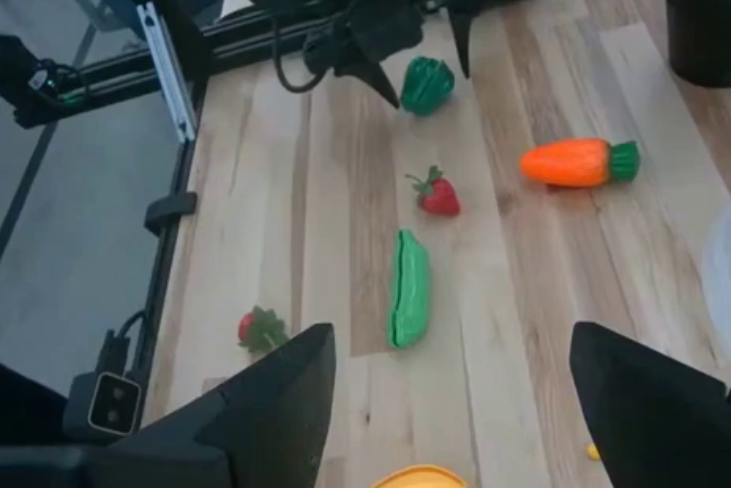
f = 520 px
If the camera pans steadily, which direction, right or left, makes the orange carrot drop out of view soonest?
left
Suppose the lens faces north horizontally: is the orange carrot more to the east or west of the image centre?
east
